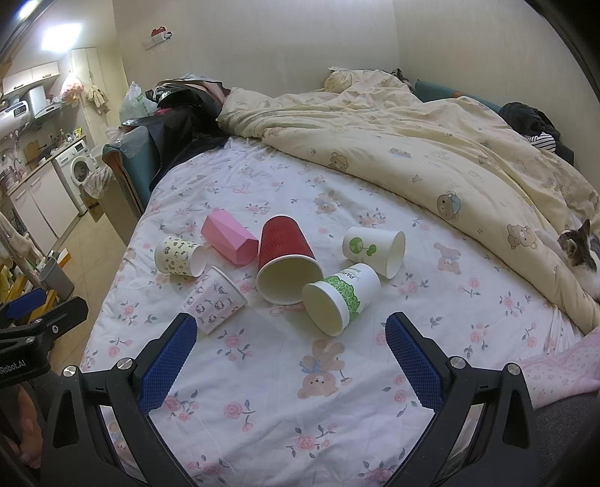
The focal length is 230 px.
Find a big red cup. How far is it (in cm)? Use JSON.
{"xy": [288, 266], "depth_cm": 27.7}
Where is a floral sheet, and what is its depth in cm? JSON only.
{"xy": [236, 420], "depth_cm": 19.8}
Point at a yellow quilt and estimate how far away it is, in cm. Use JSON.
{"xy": [449, 156], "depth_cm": 44.3}
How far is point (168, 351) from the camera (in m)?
0.081
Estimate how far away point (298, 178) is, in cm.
57.1
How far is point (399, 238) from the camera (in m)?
0.303
